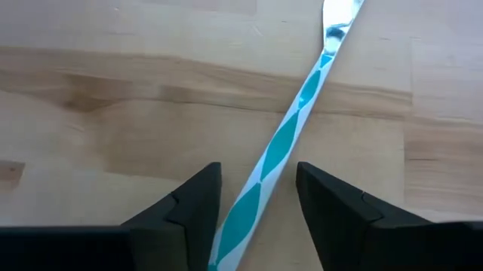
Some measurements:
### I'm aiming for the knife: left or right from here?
left

